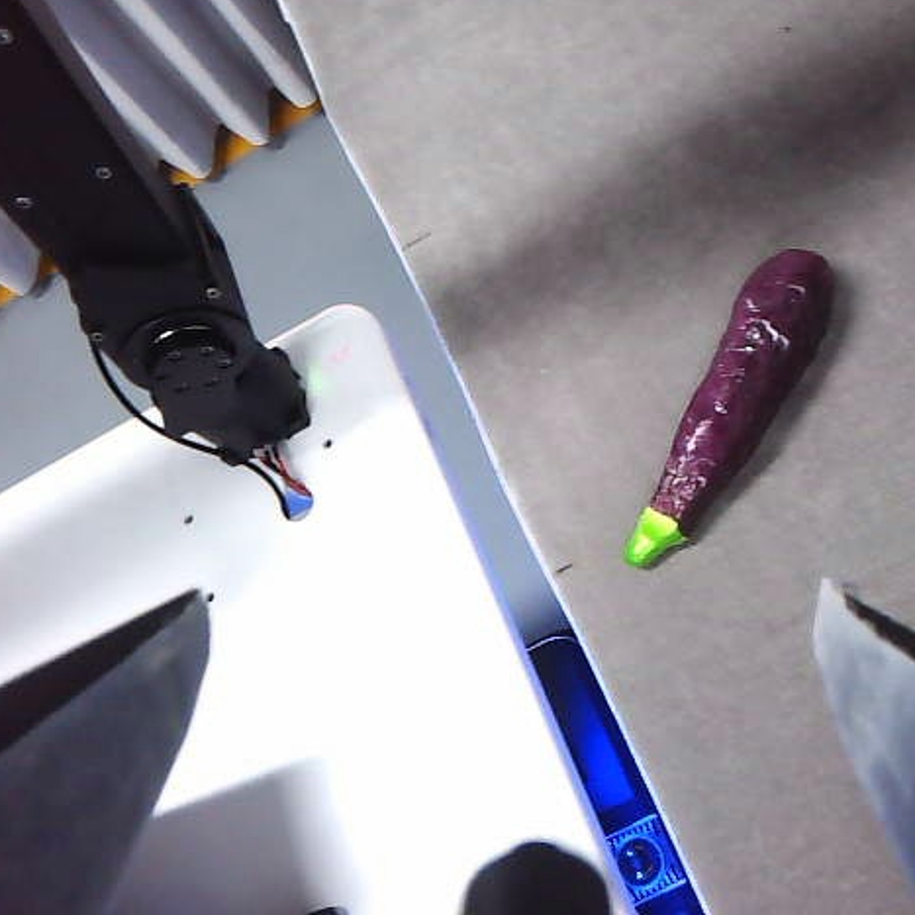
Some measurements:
(1) Robot, how far are your fingertips from the green cap? [inches]
Solution: 11
(2) If the gripper moves 6 inches in the direction it points, is it still short of the eggplant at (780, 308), or not? Reply YES or NO.
Solution: YES
(3) Left/right offset of the eggplant with respect to the end effector? [inches]
Solution: 5 to the right
